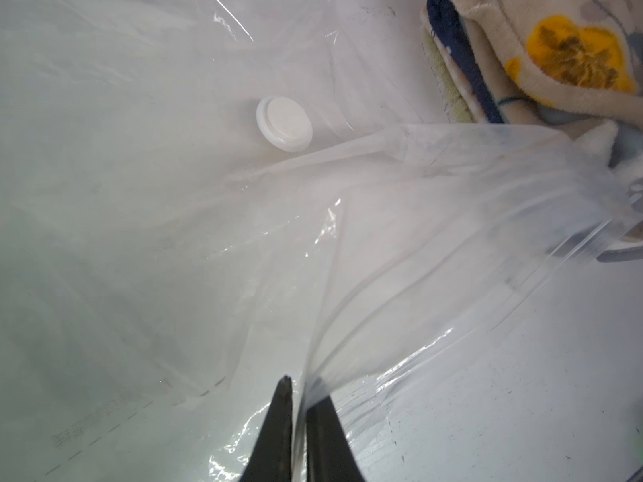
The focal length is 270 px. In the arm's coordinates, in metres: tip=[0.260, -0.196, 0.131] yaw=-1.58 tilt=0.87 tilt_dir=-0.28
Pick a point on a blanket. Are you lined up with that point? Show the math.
Blanket: at (572, 58)
Spot straight below the gripper: (257, 367)
Gap right in the picture ≈ 0.303 m
Gap up in the picture ≈ 0.281 m
Picture right, in the arm's axes = (cos(yaw), sin(yaw)) = (cos(-1.58), sin(-1.58)) = (-0.009, -1.000)
Picture up, in the arm's axes = (-sin(yaw), cos(yaw)) = (1.000, -0.009)
Move = gap right × picture right + gap up × picture up = 0.303 × (-0.009, -1.000) + 0.281 × (1.000, -0.009) = (0.278, -0.306) m
New position = tip + move = (0.260, -0.196) + (0.278, -0.306) = (0.538, -0.502) m
Distance to move = √(0.278² + (-0.306)²) = 0.413 m
Lined up (within 0.02 m)? 0.413 ≥ 0.02, so no
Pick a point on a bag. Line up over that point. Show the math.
Bag: at (422, 209)
Spot straight below the gripper: (257, 367)
Gap right in the picture ≈ 0.172 m
Gap up in the picture ≈ 0.145 m
Picture right, in the arm's axes = (cos(yaw), sin(yaw)) = (cos(-1.58), sin(-1.58)) = (-0.009, -1.000)
Picture up, in the arm's axes = (-sin(yaw), cos(yaw)) = (1.000, -0.009)
Move = gap right × picture right + gap up × picture up = 0.172 × (-0.009, -1.000) + 0.145 × (1.000, -0.009) = (0.143, -0.173) m
New position = tip + move = (0.260, -0.196) + (0.143, -0.173) = (0.403, -0.369) m
Distance to move = √(0.143² + (-0.173)²) = 0.224 m
Lined up before moving (within 0.02 m)? 0.224 ≥ 0.02, so no
